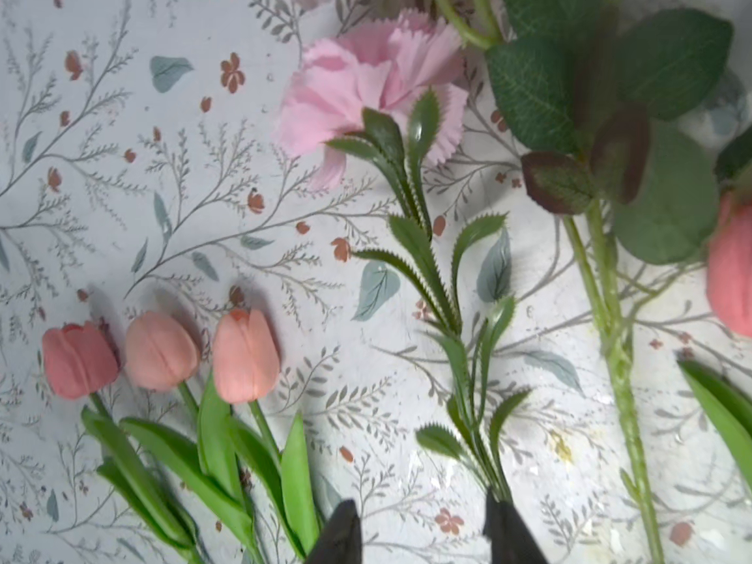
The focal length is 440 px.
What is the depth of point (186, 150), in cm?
24.5
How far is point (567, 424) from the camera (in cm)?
18.7
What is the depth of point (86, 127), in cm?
27.6
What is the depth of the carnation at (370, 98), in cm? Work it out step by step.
Real size: about 6.2 cm
Edges: (278, 120), (454, 79)
Apparent size = sqrt((454 - 278)^2 + (120 - 79)^2) = 181 px
Depth = focal length * real size / apparent size = 440 * 6.2 / 181 = 15.1 cm
